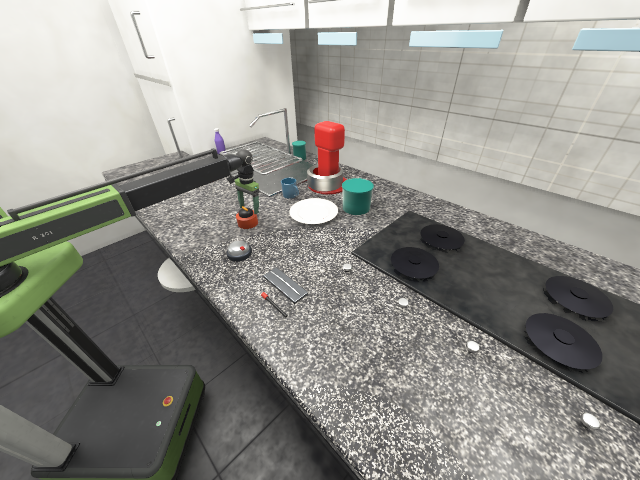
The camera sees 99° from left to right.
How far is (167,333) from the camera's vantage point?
1984 mm

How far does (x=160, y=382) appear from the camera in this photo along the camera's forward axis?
143.9cm

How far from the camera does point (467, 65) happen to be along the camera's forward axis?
1764 millimetres

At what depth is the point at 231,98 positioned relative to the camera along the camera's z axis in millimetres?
2192

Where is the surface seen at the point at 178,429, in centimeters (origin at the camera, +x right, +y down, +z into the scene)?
(-68.1, 91.3, 131.8)

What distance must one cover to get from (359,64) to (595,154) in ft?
5.711

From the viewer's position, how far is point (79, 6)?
2021mm

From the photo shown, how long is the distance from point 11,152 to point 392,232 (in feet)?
9.461

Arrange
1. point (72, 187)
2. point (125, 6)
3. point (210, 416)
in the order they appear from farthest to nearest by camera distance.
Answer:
point (72, 187) → point (125, 6) → point (210, 416)

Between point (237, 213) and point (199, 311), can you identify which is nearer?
point (237, 213)

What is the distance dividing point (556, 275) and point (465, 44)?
3.332 ft

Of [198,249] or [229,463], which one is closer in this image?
[198,249]

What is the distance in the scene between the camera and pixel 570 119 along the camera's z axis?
1.535 m

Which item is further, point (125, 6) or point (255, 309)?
point (125, 6)

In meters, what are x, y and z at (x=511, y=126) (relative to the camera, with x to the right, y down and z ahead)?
(1.218, -0.722, 1.742)

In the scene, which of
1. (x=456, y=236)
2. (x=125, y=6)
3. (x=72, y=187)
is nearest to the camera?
(x=456, y=236)

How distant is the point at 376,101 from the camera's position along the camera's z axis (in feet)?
7.657

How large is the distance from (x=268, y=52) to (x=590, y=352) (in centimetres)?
265.1

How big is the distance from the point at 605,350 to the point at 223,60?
101.92 inches

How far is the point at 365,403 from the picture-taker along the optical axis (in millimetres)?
730

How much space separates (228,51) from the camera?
2031mm

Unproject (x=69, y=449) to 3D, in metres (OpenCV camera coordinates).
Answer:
(-1.091, 0.912, 1.192)

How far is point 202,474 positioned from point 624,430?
1639 mm
